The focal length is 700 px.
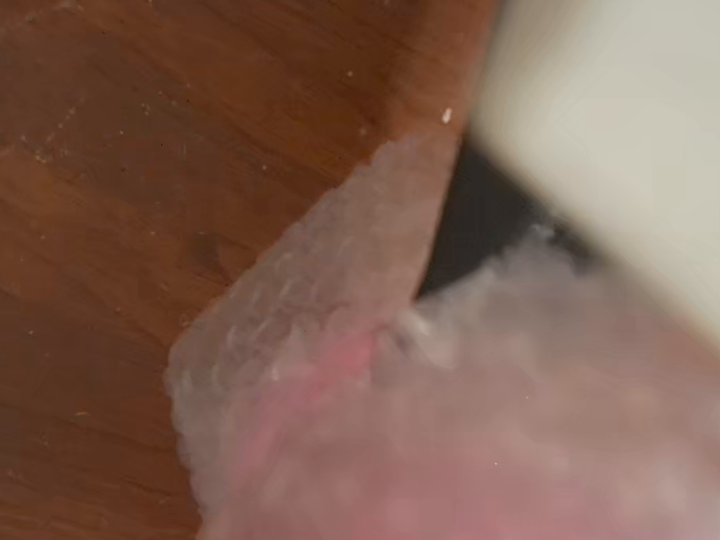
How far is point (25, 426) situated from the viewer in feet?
0.62

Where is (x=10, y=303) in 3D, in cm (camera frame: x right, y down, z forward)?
(-8.4, 1.0, 18.9)

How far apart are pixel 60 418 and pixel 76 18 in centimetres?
9.2

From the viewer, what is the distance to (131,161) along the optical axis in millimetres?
193

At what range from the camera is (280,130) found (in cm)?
19.9

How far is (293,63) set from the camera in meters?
0.20

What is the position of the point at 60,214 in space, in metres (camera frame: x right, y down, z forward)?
(-0.071, -0.011, 0.190)

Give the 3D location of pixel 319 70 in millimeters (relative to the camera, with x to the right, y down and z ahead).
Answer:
(-9, -48, 200)

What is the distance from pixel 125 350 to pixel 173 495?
39 mm

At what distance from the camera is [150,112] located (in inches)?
7.62

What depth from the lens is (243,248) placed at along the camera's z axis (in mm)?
198

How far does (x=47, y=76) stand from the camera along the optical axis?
19.0cm

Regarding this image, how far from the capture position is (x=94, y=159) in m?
0.19

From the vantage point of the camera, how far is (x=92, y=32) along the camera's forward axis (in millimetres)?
191
